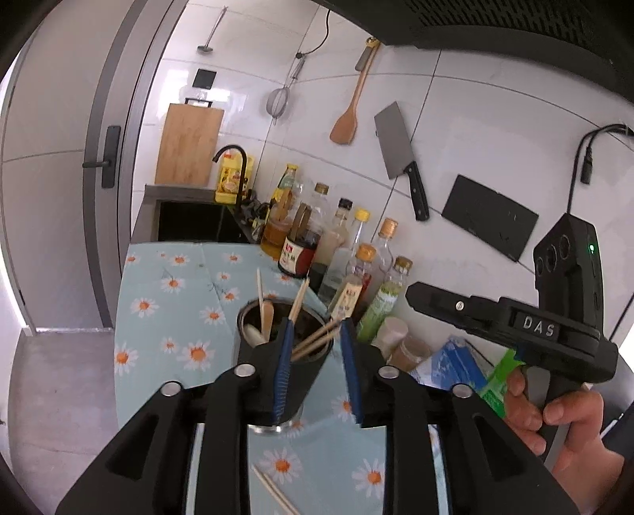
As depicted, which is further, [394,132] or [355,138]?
[355,138]

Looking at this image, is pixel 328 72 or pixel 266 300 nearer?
pixel 266 300

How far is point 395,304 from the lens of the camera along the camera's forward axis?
50.8 centimetres

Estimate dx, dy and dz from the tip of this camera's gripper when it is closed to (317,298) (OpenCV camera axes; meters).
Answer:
(-0.002, 0.049, 0.486)

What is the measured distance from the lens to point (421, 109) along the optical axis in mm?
425

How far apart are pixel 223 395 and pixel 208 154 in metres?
1.11

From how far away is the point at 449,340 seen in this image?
39.5cm

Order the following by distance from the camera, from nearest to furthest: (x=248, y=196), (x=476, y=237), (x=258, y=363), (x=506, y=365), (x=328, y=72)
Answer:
(x=258, y=363)
(x=506, y=365)
(x=476, y=237)
(x=328, y=72)
(x=248, y=196)

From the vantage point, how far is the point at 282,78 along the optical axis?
89.2cm

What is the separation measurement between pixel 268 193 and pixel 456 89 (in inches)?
32.35

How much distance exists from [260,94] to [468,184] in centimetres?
98.4

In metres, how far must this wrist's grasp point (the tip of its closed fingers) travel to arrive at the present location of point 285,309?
0.17

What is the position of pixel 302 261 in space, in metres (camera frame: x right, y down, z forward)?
(-0.041, -0.010, 0.645)

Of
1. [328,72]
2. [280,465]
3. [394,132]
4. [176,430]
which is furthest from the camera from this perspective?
[328,72]

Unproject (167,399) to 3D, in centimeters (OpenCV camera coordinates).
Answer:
(-4.7, 4.2, 5.7)

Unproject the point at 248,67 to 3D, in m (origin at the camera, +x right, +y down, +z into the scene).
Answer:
(-0.309, -0.873, 0.785)

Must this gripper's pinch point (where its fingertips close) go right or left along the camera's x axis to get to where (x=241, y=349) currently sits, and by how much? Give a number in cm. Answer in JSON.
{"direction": "left", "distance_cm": 7.5}

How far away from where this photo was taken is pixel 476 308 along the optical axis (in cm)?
12.7

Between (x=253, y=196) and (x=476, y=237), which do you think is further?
(x=253, y=196)

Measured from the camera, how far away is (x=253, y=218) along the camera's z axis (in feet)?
2.98

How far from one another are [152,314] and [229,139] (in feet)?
2.90

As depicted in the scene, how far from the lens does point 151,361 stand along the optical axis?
11.76 inches

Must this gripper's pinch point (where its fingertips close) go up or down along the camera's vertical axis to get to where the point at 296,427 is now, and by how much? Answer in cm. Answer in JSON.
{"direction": "down", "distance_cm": 20.2}

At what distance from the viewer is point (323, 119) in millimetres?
698

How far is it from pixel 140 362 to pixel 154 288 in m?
0.20

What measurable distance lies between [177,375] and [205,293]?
221mm

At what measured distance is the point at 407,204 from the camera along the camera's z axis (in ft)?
1.58
